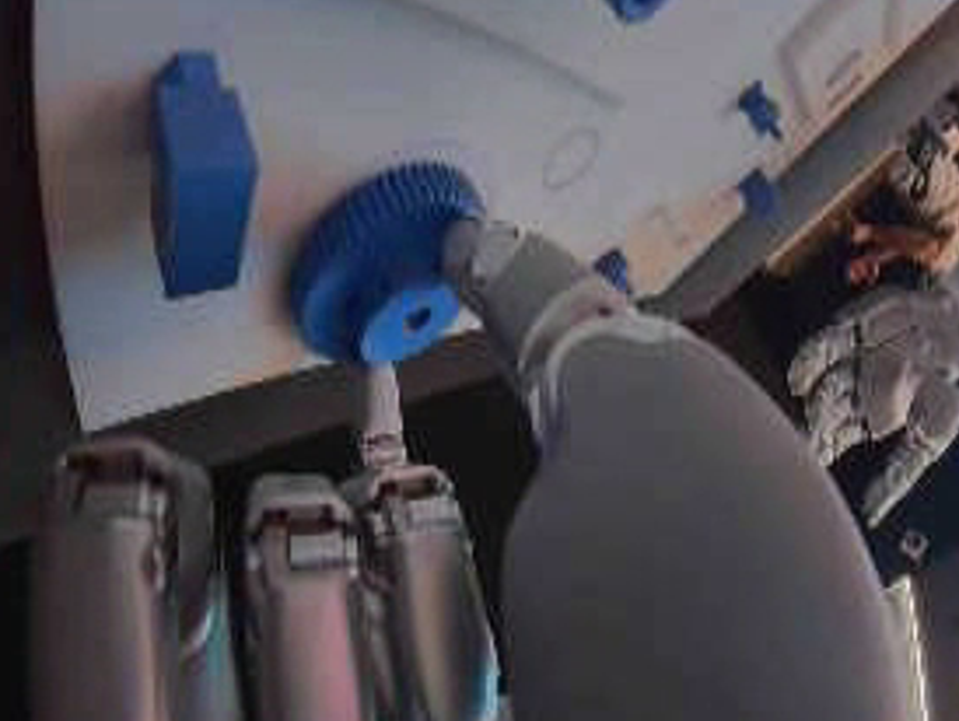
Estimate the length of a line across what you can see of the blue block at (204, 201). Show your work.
True span ≈ 3.3 cm
Edge pixels: (198, 50), (209, 291)
Span in the image = √((209 - 198)² + (291 - 50)²) = 241 px
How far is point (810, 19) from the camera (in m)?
0.143
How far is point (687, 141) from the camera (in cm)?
18.8
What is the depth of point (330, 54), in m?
0.074
